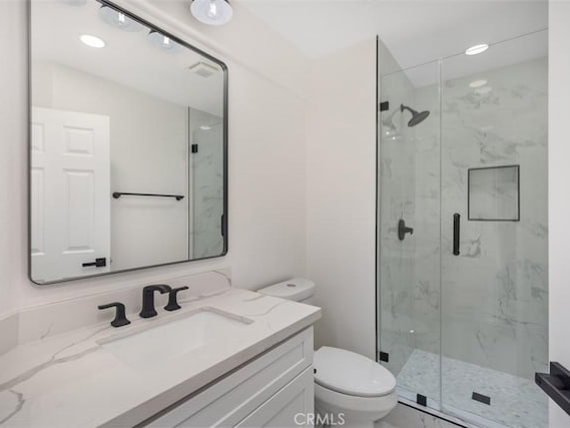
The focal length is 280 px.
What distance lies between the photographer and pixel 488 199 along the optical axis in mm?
2198

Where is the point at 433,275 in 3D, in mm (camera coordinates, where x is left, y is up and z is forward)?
(-1175, -485, 2289)

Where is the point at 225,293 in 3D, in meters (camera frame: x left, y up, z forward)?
(0.30, -0.40, 1.43)

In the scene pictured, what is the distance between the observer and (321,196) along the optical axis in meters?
2.08

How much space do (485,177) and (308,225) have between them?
1398 millimetres

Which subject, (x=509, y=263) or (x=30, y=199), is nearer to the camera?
(x=30, y=199)

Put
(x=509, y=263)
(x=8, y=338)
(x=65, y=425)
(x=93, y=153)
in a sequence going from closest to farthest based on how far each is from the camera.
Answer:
1. (x=65, y=425)
2. (x=8, y=338)
3. (x=93, y=153)
4. (x=509, y=263)

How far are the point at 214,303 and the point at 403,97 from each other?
1.96 m

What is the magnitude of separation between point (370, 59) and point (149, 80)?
1.42 m

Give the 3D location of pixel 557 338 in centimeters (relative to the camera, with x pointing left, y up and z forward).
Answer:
(-66, -30, 71)

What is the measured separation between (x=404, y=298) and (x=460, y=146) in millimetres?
1249

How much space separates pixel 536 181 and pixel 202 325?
2332mm

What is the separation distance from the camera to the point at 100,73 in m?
1.04

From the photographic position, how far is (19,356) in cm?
77

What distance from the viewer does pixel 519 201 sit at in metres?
2.09

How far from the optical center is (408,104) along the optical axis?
7.26 ft

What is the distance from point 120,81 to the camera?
1105mm

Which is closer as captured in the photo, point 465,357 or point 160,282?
point 160,282

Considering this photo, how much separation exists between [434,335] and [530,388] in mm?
595

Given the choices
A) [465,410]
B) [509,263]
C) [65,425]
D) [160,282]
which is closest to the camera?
[65,425]

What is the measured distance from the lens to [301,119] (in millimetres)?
2079

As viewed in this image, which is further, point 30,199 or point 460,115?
point 460,115

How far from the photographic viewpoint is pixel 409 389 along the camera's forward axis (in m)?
1.83
